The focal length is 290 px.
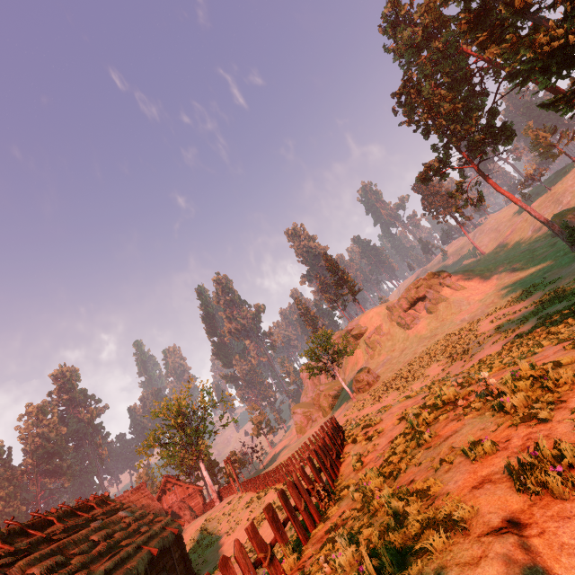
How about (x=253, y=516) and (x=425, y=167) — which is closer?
(x=253, y=516)

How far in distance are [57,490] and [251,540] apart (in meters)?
108

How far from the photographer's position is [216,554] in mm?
21656

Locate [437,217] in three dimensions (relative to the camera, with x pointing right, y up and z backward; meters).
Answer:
(36.39, 16.94, -69.94)

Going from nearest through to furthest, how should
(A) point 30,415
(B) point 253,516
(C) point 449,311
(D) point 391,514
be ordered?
(D) point 391,514, (B) point 253,516, (C) point 449,311, (A) point 30,415

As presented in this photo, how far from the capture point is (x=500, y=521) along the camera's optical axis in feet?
11.3

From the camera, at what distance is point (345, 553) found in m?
4.79

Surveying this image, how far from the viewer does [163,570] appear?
16953mm

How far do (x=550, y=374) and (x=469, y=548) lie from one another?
442cm

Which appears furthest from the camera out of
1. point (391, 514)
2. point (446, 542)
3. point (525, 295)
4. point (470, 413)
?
point (525, 295)

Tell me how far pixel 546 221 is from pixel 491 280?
39.9ft

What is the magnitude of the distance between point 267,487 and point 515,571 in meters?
27.4

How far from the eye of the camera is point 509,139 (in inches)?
1299

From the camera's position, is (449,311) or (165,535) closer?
(165,535)

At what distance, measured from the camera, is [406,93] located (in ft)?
130

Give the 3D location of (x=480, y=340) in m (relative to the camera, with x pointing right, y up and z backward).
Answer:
(16.64, -4.62, -24.83)

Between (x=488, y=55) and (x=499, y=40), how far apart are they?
2089 mm

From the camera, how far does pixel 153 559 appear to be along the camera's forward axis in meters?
16.6

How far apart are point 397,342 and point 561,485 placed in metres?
45.4

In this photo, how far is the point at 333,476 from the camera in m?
9.98

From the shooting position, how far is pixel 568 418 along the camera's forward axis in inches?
185

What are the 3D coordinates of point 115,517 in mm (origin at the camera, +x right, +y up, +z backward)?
(-10921, -14629, -18250)

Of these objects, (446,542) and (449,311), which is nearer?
(446,542)
